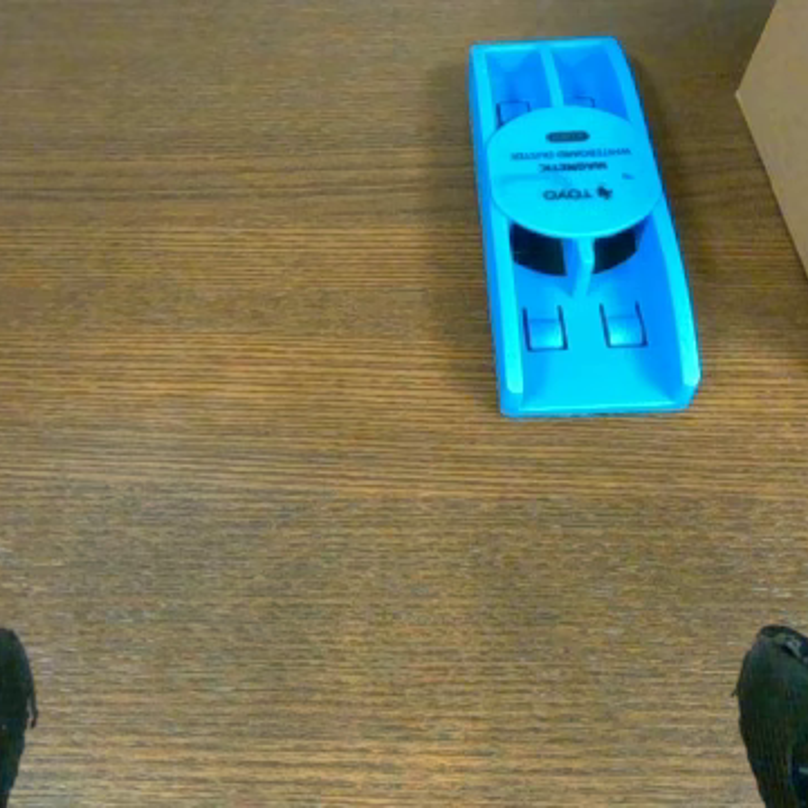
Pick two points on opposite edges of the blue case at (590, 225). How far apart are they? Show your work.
Real span: about 5.3 cm
Edges: (485, 236), (670, 218)
Apparent span = sqrt((670 - 485)^2 + (236 - 218)^2) = 186 px
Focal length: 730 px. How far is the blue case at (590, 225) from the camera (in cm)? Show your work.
Depth = focal length * real span / apparent span = 730 * 5.3 / 186 = 20.8 cm
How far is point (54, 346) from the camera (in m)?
0.224
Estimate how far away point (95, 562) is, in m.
0.191
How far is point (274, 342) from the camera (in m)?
0.222
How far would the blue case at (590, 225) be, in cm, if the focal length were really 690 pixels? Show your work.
Depth = focal length * real span / apparent span = 690 * 5.3 / 186 = 19.7 cm
